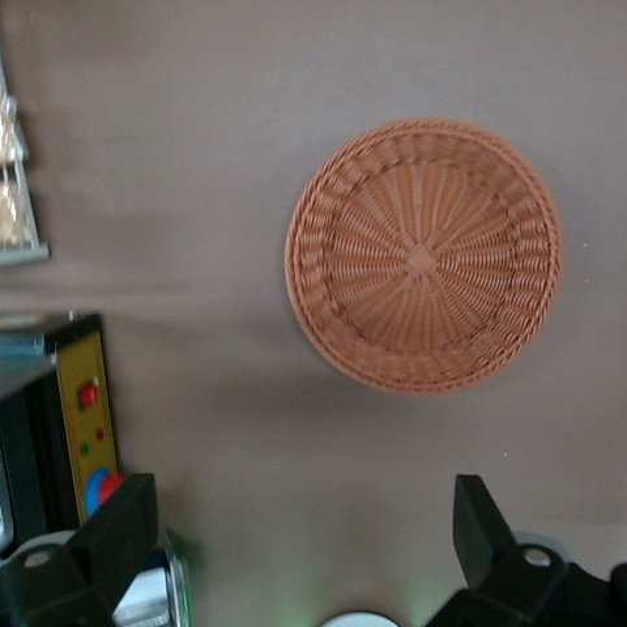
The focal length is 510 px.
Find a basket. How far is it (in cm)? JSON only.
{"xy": [423, 247], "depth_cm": 58.3}
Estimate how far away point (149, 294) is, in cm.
59.8
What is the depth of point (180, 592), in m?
0.620
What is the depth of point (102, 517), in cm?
12.2
